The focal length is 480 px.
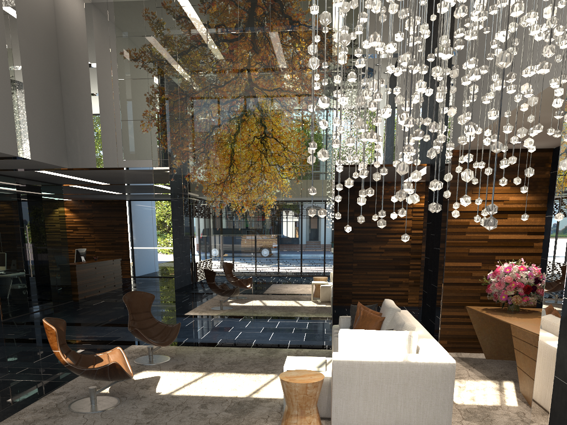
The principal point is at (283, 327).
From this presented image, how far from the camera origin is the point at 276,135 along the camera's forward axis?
22.9 ft

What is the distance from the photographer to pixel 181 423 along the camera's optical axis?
4.41 metres

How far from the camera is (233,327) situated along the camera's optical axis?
8579mm

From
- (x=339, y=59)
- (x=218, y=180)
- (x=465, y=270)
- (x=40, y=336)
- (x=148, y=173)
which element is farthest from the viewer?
(x=148, y=173)

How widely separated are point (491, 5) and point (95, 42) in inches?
297

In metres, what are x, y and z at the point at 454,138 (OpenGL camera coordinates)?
(2.24, 2.48, -6.25)

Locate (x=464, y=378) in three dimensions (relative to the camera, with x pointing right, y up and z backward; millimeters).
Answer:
(2175, -613, -5726)

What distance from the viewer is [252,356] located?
22.0 ft

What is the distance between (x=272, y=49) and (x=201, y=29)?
106 centimetres

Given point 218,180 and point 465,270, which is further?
point 218,180

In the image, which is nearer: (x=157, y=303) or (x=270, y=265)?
(x=270, y=265)

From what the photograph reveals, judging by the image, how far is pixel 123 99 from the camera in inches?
279

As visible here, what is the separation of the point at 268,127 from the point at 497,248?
3683 mm

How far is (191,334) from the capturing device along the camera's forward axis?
816 centimetres

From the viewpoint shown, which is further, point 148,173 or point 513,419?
point 148,173

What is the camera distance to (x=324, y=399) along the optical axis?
4411 mm

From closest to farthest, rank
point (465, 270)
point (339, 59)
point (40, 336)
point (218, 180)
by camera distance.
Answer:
point (339, 59) → point (465, 270) → point (218, 180) → point (40, 336)

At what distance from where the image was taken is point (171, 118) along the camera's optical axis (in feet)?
23.2

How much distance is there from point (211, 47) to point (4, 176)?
5152mm

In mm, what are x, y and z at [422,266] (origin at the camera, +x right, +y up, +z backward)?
(2389, 1041, -8189)

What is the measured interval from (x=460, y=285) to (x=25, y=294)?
8562 mm

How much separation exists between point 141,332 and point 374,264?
648 cm

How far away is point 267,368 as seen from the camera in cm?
614
